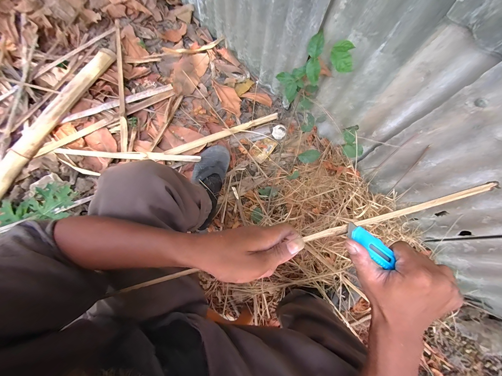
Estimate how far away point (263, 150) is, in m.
0.82
